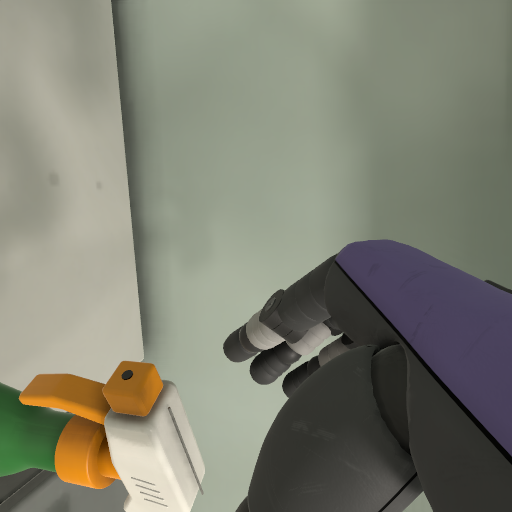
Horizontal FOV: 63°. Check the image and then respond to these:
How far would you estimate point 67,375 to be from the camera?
0.18 m

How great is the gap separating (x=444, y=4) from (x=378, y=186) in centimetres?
18.0

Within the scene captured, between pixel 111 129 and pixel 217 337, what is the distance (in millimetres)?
281

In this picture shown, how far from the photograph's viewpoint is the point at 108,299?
475 mm

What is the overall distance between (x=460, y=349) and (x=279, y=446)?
41 millimetres

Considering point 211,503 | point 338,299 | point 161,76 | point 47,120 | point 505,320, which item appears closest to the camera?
point 505,320

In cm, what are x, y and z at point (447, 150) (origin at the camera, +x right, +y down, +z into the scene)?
(19.2, -10.6, 42.2)

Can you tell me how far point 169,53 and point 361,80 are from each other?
0.755 feet

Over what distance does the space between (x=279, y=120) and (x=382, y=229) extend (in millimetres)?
167

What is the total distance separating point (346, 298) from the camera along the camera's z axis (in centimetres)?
10.9

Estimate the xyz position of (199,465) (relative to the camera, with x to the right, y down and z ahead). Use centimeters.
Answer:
(-2.7, 9.9, 19.9)

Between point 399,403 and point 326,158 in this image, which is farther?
point 326,158

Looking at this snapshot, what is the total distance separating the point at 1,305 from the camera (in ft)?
1.14

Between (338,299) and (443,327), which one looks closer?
(443,327)

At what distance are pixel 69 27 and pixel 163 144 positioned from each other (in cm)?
15.4

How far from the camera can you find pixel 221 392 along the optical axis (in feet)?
1.81

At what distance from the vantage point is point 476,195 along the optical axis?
16.55 inches

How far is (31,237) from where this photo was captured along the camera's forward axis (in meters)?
0.38

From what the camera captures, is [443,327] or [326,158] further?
[326,158]

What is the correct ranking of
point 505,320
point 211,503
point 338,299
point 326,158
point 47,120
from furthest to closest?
point 211,503, point 326,158, point 47,120, point 338,299, point 505,320

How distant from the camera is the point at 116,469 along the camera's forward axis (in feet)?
0.60

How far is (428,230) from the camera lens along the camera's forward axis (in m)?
0.44

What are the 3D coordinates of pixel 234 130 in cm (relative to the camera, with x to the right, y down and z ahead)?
(-2.5, -14.6, 49.0)
